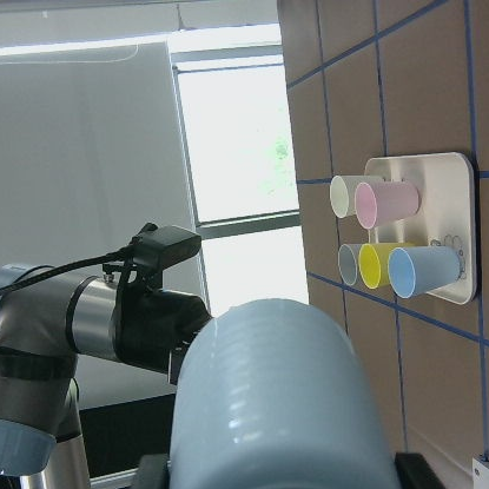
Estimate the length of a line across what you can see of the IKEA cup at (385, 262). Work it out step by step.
Physical size ≈ 6.8 cm
Edges: (385, 243), (385, 284)
Apparent size = 284 - 243 = 41 px
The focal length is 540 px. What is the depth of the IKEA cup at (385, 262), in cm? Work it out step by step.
Depth = focal length · physical size / apparent size = 540 · 6.8 / 41 = 89.6 cm
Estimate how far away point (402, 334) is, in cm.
101.5
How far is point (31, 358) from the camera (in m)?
0.476
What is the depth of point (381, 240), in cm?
102.9
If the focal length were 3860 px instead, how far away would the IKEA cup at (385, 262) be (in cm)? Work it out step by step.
Depth = focal length · physical size / apparent size = 3860 · 6.8 / 41 = 640.2 cm
